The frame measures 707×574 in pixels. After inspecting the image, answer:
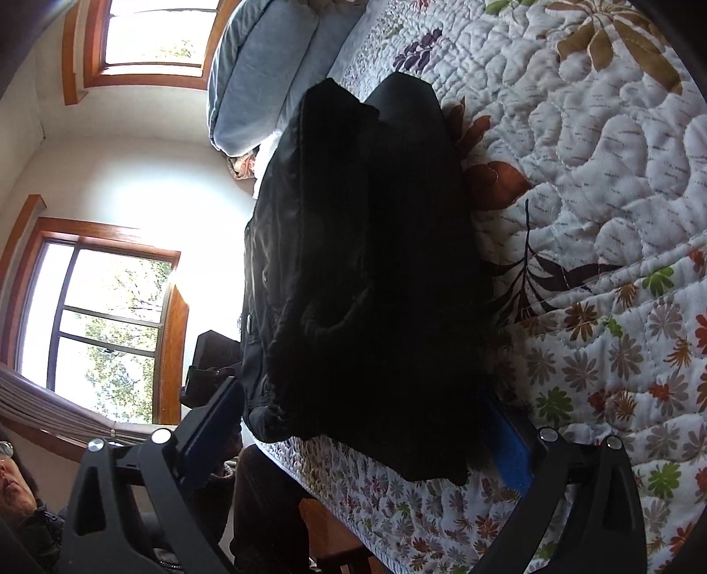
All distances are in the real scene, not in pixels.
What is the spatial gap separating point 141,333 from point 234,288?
77.8cm

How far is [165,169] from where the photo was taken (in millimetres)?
1696

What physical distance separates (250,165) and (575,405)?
7.333 ft

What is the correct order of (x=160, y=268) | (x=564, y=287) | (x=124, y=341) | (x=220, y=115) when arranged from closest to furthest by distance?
(x=564, y=287), (x=220, y=115), (x=124, y=341), (x=160, y=268)

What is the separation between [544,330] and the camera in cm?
11.5

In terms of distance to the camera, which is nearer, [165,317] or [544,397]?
[544,397]

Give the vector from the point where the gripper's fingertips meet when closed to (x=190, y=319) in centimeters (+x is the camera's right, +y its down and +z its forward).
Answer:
(-106.2, 8.9, 143.1)

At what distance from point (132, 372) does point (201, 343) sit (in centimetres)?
172.3

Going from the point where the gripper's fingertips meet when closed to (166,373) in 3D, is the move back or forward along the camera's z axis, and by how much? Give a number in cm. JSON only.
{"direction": "forward", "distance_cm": 126.3}

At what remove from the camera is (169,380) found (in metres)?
1.388

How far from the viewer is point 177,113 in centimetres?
153.1

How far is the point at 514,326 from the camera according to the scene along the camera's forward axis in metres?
0.132

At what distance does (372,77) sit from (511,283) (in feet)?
1.051

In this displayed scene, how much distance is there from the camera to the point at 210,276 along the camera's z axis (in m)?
1.702

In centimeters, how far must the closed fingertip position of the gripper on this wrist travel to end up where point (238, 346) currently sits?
31.7

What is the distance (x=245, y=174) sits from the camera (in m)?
1.910

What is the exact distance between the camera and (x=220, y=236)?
181.4cm

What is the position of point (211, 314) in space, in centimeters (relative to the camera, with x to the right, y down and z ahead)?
(-93.0, 9.2, 163.5)

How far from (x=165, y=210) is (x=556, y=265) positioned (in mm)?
2257

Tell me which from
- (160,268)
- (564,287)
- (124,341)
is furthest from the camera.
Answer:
(160,268)

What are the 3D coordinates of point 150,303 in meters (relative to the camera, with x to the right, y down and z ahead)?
(-1.420, 0.017, 1.539)

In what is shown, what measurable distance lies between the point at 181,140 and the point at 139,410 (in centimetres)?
227.2

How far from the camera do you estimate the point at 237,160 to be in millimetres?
1822

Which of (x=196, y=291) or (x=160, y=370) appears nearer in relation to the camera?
(x=160, y=370)

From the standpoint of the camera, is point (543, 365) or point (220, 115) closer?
point (543, 365)

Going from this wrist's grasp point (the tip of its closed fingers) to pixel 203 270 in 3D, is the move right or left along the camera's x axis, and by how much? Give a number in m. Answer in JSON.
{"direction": "left", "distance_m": 1.034}

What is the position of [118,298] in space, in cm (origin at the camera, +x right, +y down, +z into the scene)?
(-167.3, -1.5, 141.9)
